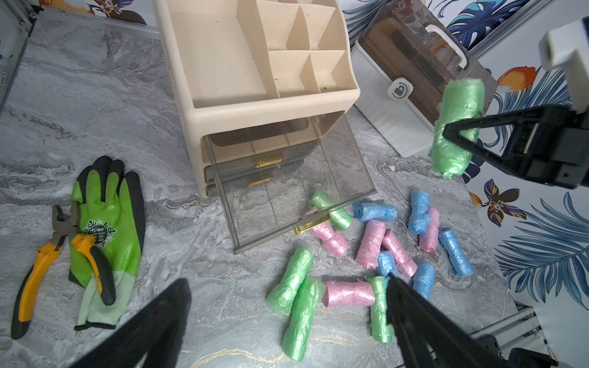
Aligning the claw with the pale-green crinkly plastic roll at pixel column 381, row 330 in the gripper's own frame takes 17.6 cm right and 34.2 cm down.
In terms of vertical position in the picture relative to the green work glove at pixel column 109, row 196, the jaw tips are further down.
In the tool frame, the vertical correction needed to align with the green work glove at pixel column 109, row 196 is 9.2 cm down.
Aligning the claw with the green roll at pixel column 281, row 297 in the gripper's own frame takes 1.5 cm left and 25.2 cm down.
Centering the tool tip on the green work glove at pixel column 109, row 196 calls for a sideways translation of 29.2 cm left.
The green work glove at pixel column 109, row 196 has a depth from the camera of 33.3 cm.
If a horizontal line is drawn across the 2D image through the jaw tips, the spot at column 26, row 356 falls below it.
